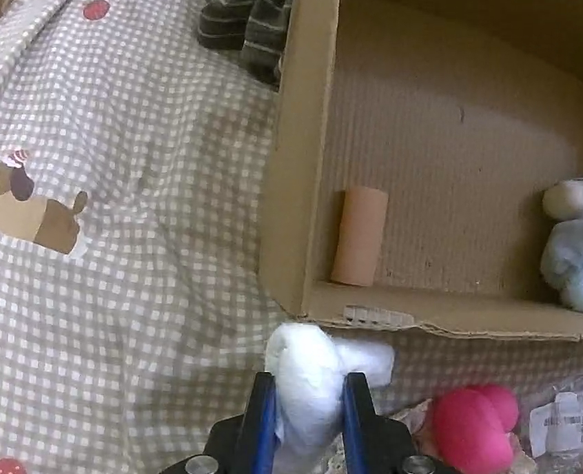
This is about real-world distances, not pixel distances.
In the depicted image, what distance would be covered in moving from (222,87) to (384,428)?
0.214m

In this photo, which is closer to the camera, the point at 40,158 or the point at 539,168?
the point at 40,158

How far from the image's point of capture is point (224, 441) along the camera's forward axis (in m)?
0.089

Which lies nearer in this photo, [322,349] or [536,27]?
[322,349]

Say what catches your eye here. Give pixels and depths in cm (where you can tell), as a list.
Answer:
- clear plastic packet (565, 421)
- tan roll (360, 235): 21.4 cm
- pink soft ball (472, 425): 16.6 cm
- cardboard box (300, 149)

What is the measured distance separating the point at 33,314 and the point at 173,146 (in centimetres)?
11.7

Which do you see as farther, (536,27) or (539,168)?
(539,168)

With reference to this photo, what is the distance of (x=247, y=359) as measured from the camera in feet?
0.575

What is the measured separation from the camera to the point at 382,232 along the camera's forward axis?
21.9 centimetres

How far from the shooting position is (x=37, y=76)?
22.4cm

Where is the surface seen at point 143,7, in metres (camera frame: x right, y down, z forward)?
(-0.106, -0.166, 0.261)

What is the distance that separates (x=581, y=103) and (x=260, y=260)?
0.888 feet

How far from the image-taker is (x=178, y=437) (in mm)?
164

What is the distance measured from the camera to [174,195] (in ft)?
0.700

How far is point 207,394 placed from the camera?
170mm

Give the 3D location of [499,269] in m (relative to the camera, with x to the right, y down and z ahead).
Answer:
(0.128, 0.018, 0.240)

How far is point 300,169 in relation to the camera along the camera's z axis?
136 millimetres

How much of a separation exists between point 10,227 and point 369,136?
0.200 metres
